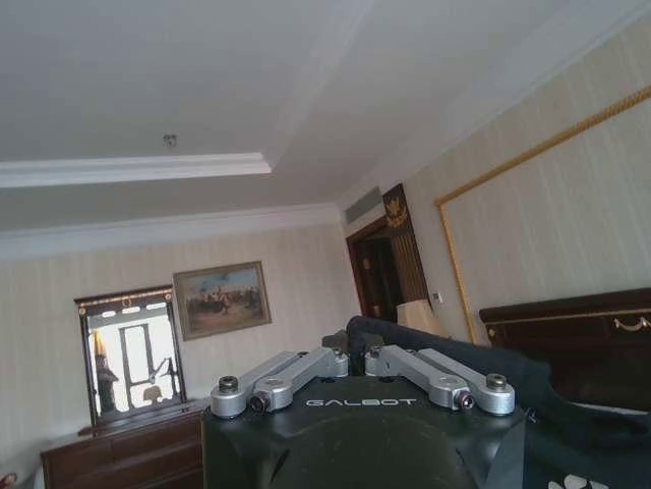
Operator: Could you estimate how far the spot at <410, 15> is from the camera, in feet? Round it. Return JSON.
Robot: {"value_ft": 6}
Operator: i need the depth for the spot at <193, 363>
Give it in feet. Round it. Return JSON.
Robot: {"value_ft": 11}
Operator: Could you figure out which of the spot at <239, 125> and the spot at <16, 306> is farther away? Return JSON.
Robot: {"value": "spot at <16, 306>"}
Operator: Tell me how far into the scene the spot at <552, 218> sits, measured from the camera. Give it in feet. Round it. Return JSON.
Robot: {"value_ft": 7}
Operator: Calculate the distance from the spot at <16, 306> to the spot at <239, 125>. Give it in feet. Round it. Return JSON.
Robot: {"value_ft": 7}
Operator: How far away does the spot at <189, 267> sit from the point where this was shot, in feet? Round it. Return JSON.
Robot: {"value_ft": 12}
